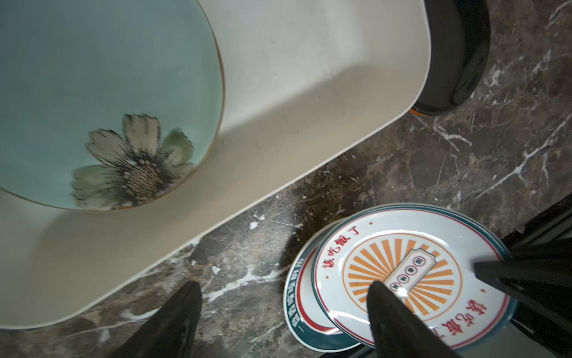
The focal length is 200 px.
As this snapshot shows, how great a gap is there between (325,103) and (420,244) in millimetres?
170

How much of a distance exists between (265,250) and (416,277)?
16.5cm

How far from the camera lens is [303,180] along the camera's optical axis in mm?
240

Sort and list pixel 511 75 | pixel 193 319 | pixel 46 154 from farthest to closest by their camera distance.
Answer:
pixel 511 75 → pixel 46 154 → pixel 193 319

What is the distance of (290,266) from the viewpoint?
0.255m

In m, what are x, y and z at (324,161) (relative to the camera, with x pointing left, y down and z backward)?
(-0.032, -0.013, -0.156)

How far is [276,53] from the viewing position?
0.670ft

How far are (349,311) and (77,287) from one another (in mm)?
257

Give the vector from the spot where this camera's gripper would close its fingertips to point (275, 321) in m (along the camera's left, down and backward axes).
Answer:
(0.009, 0.123, -0.168)

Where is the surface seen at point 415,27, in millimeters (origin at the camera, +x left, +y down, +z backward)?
(-113, -121, -171)

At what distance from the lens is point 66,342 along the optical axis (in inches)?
7.91

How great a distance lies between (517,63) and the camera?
30.1 cm

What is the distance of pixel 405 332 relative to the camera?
2.63 inches

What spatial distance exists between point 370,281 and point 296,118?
7.47 inches

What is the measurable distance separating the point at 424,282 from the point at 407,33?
0.750 feet

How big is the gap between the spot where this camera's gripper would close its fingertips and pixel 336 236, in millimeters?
122

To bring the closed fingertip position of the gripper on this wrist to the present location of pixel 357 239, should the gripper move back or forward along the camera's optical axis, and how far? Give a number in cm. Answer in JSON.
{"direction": "forward", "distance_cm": 11.3}

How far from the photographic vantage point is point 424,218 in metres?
0.191

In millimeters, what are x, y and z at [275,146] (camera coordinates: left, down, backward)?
(9, -33, -221)

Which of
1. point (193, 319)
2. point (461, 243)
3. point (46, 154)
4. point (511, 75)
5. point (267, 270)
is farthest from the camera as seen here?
point (511, 75)

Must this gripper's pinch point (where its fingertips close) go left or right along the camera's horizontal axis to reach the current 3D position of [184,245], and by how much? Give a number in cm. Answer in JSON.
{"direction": "left", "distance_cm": 6.7}

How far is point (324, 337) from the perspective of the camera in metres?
0.272

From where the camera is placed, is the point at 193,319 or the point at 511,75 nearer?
the point at 193,319

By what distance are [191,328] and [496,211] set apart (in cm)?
48.1

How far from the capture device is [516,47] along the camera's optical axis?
295 millimetres

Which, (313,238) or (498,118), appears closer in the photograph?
(313,238)
